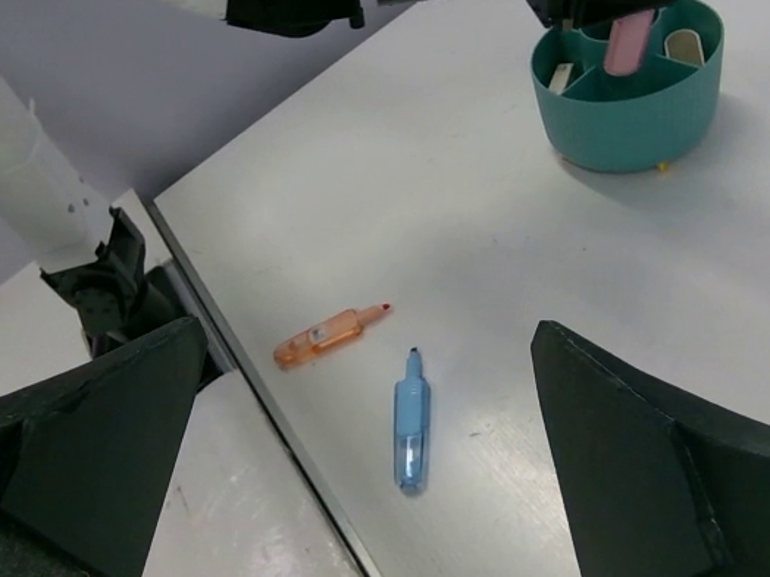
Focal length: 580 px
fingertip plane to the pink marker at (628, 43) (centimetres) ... 29.9
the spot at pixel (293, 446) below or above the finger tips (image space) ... below
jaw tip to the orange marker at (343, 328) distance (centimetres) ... 36.2
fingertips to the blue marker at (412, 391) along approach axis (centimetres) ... 12.6
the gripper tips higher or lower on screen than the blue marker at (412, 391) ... higher
